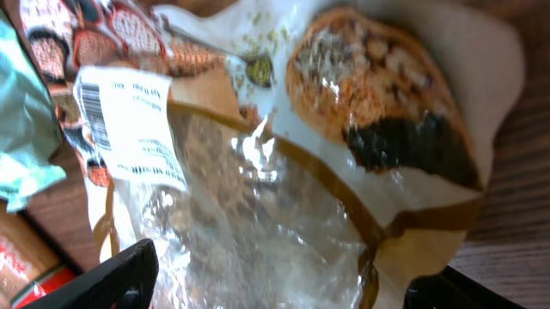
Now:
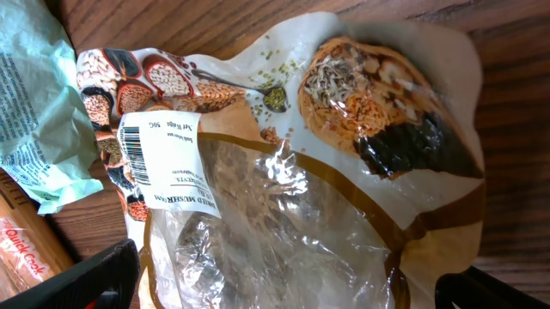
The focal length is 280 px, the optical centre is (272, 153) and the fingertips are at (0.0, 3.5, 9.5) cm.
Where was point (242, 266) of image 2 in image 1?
[209, 244]
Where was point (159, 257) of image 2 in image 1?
[122, 226]
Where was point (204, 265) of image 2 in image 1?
[169, 239]
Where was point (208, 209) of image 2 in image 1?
[176, 182]
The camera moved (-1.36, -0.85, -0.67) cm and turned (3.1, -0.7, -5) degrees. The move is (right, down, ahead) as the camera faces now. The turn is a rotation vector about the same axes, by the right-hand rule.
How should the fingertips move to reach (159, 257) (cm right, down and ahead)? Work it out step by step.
Same point in image 1: (122, 226)
Lens distortion: small
With the camera's turn undone = (122, 226) rotated by (-3.1, 0.7, 5) degrees = (118, 228)
Shift in x = 118 - 159 = -41 px
Pixels from centre = 118 - 272 = -154 px
Depth = (focal length * move right - pixels from centre * move ahead) / shift = (280 * (-1.36) - (-154) * (-0.67)) / (-41) = (-380.8 - 103.18) / (-41) = -483.98 / (-41) = 11.8 cm
Right of the camera = (x - centre x) * depth / focal length = (159 - 272) * 11.8 / 280 = -4.8 cm
Down from the camera = (y - centre y) * depth / focal length = (257 - 153) * 11.8 / 280 = 4.4 cm
Offset = (right, down, depth) - fingertips = (-4.8, 4.4, 11.8) - (0.0, 3.5, 9.5) = (-4.8, 0.9, 2.3) cm
Would the fingertips close on that exact spot? no
